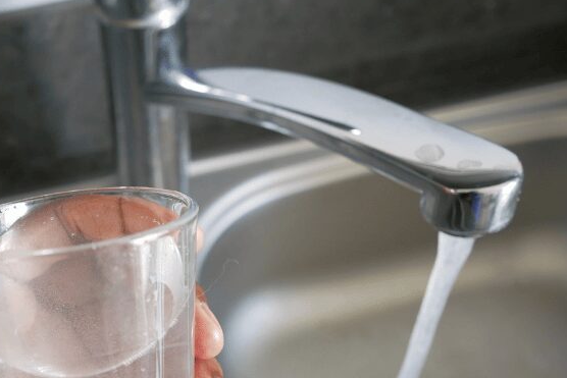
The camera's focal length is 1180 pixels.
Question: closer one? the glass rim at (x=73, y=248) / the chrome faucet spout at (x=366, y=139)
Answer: glass rim

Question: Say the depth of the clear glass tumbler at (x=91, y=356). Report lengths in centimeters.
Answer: 37.1

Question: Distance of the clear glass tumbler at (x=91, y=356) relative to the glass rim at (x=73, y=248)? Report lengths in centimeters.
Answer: 4.0

